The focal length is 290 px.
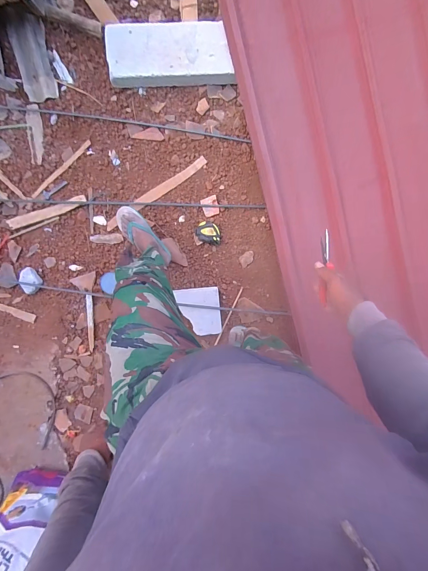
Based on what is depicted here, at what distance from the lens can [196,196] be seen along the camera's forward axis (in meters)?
1.274

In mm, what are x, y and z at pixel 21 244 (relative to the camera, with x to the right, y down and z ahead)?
(-864, -183, 1291)

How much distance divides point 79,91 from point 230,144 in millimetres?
698

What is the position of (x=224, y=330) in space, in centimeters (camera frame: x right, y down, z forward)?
(4.9, 20.5, 130.9)

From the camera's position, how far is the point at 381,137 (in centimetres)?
120.5

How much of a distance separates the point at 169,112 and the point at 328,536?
143.4cm

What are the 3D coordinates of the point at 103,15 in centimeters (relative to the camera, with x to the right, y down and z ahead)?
(-47.2, -114.8, 122.4)

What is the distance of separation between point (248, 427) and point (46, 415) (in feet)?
4.586

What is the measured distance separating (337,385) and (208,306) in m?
0.621

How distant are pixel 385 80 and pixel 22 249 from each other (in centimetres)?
169.4

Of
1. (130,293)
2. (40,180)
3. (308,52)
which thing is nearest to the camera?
(130,293)

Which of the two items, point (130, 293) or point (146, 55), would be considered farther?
point (146, 55)

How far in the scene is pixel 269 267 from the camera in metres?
1.310

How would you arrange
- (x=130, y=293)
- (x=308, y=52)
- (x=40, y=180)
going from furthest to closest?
1. (x=40, y=180)
2. (x=308, y=52)
3. (x=130, y=293)

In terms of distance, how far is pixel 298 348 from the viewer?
4.164 feet

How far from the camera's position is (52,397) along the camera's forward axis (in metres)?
1.316

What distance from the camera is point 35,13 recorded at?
1.120 meters

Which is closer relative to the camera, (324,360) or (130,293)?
(130,293)

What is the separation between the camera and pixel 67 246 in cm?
130.1

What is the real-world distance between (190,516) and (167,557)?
29 millimetres

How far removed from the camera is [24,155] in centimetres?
128.7

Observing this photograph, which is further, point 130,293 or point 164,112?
point 164,112

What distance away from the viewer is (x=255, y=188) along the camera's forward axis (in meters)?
1.270
